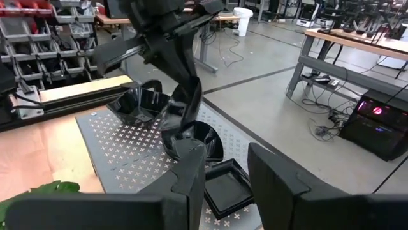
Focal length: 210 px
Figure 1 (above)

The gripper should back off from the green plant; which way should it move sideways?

right

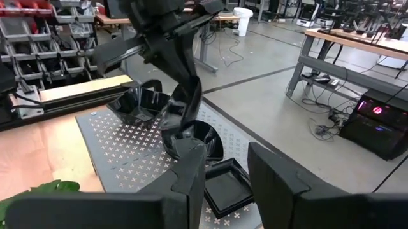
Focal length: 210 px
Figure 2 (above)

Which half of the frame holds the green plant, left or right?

left

